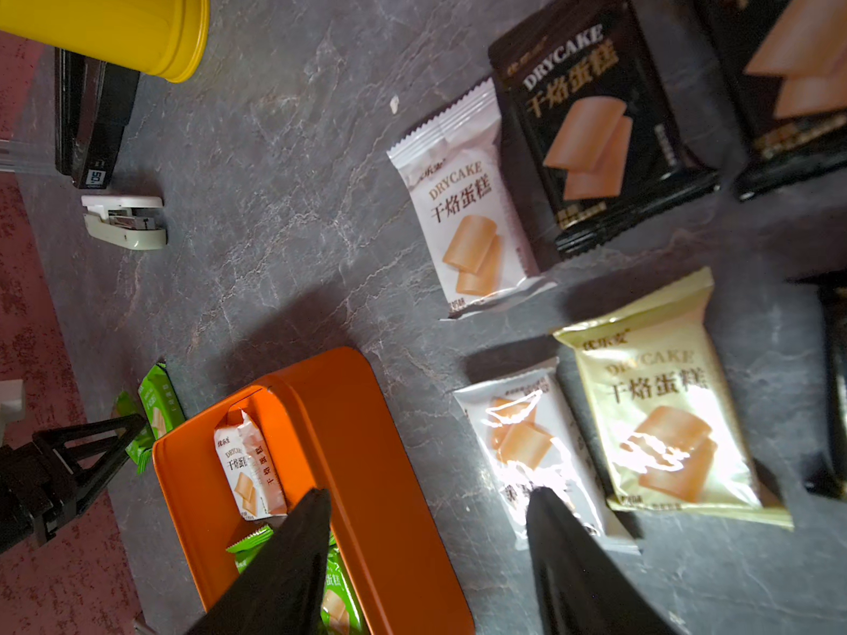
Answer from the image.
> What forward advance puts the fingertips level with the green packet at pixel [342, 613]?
2.8 inches from the fingertips.
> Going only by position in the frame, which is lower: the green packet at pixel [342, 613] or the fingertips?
In the frame, the green packet at pixel [342, 613] appears lower than the fingertips.
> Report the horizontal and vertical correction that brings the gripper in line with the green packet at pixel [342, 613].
2.2 inches to the left and 7.9 inches down, roughly.
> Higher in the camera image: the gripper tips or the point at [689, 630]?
In the camera image, the gripper tips appear higher than the point at [689, 630].
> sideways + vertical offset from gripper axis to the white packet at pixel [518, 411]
The sideways and vertical offset from the gripper's axis to the white packet at pixel [518, 411] is 1.6 inches to the right and 0.9 inches down.
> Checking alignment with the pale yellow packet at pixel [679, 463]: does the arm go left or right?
Right, no doubt.
